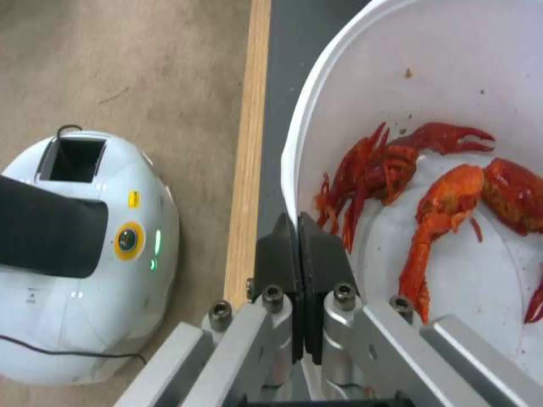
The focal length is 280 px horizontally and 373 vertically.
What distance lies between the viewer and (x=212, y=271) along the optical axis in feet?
3.306

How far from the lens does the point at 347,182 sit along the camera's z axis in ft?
0.679

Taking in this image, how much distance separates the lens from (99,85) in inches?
48.42

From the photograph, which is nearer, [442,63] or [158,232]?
[442,63]

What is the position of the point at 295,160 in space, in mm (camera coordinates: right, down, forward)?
(12, -17, 141)

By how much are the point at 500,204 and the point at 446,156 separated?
0.146 feet

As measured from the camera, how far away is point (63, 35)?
52.05 inches

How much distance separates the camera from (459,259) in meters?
0.207

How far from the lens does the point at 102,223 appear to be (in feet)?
2.535

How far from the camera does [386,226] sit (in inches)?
8.26

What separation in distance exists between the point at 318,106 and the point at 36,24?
1808mm

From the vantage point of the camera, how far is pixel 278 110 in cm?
24.7

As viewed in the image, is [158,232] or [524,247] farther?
[158,232]

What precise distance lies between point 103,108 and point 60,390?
84.2cm

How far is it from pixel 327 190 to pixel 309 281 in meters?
0.109

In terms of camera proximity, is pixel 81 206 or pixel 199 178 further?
pixel 199 178

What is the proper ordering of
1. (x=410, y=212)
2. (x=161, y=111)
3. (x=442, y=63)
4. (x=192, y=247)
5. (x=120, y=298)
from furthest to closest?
(x=161, y=111), (x=192, y=247), (x=120, y=298), (x=410, y=212), (x=442, y=63)

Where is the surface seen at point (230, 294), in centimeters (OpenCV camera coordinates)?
(-3.2, 5.1, 20.9)

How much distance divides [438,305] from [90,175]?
1001 millimetres

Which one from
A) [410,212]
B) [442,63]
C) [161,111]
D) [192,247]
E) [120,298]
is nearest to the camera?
[442,63]

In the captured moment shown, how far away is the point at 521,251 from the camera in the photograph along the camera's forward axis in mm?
198

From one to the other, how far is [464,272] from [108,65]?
1481 mm

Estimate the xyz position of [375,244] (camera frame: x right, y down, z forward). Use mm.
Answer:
(78, 22, 208)
